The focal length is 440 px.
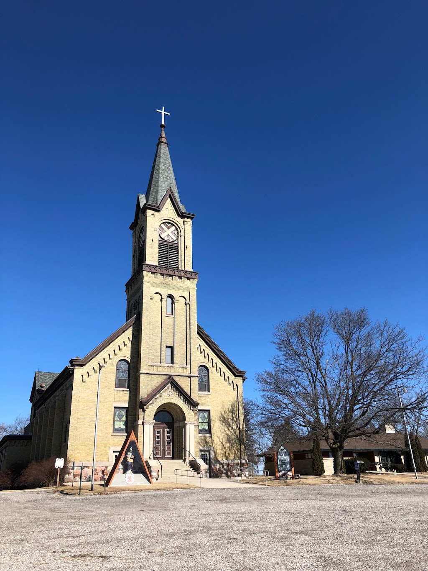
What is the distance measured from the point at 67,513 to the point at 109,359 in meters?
19.8

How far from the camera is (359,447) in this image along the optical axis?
4441cm

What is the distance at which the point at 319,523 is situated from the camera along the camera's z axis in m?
11.1

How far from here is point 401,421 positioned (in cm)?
2956

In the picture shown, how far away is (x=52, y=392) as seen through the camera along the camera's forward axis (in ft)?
140

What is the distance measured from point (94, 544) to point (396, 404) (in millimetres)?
25866

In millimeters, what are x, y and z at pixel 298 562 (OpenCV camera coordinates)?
(1374, 4522, 7246)

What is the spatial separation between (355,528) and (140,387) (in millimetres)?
24672

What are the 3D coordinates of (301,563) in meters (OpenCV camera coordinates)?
(1.41, 4.50, 7.20)

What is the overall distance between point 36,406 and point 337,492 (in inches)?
1590

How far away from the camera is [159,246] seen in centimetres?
3862

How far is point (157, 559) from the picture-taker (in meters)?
7.66

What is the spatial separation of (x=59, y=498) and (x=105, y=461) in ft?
34.8

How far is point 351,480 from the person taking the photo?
2772 cm

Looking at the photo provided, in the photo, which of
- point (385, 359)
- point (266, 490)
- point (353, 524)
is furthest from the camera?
point (385, 359)

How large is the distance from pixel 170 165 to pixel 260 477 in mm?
30015

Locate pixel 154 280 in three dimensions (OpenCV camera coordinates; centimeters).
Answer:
(-497, -42, 3681)

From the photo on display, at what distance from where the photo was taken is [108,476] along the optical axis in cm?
2559

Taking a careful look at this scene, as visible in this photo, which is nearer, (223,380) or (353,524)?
(353,524)

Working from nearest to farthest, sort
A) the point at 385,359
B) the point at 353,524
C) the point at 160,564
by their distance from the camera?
the point at 160,564 < the point at 353,524 < the point at 385,359

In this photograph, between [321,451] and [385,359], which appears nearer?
[385,359]

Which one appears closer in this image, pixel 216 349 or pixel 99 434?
pixel 99 434

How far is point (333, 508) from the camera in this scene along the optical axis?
46.6 feet
